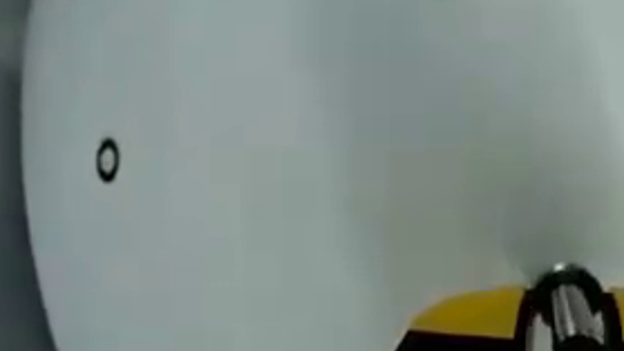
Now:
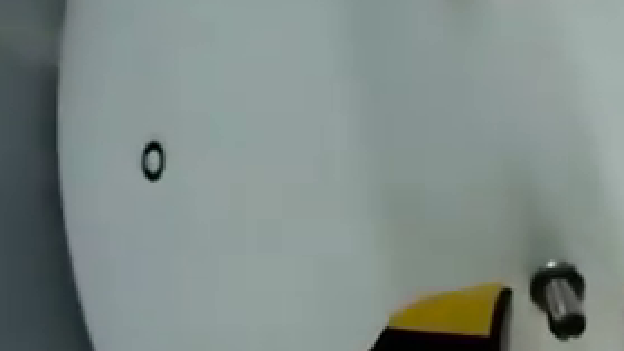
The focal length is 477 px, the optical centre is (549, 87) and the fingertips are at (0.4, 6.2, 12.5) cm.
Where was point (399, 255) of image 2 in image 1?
[377, 259]
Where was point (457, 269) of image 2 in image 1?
[452, 272]
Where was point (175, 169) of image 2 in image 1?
[133, 169]
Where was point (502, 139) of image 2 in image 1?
[493, 119]
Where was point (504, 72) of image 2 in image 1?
[493, 38]
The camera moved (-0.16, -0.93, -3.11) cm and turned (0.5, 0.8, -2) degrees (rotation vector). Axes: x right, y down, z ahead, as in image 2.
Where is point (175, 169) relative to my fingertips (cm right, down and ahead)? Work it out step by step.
Match in image 1: (133, 169)
Lens distortion: too large to triangulate
Depth ≈ 16.8 cm
Right of the camera ≈ -17.3 cm
Down from the camera ≈ 3.8 cm
Offset = (right, down, depth) - fingertips = (-17.3, 3.8, 16.8) - (0.4, 6.2, 12.5) = (-17.7, -2.4, 4.3) cm
Would the fingertips close on that exact spot? no
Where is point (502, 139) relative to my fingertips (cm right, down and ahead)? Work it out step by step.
Match in image 1: (493, 119)
Lens distortion: small
Without the rotation = (493, 119) rotated by (-0.5, -0.8, 2) degrees = (485, 121)
Shift in y = 121 - 139 = -18 px
Pixels from centre = 121 - 87 = 34 px
Depth = (focal length * move down - pixels from centre * move ahead) / shift = (477 * (-0.93) - 34 * (-3.11)) / (-18) = (-443.61 - (-105.74)) / (-18) = -337.87 / (-18) = 18.8 cm
Right of the camera = (x - centre x) * depth / focal length = (502 - 549) * 18.8 / 477 = -1.9 cm
Down from the camera = (y - centre y) * depth / focal length = (139 - 87) * 18.8 / 477 = 2.0 cm
Offset = (right, down, depth) - fingertips = (-1.9, 2.0, 18.8) - (0.4, 6.2, 12.5) = (-2.3, -4.2, 6.3) cm
Would the fingertips close on that exact spot? no
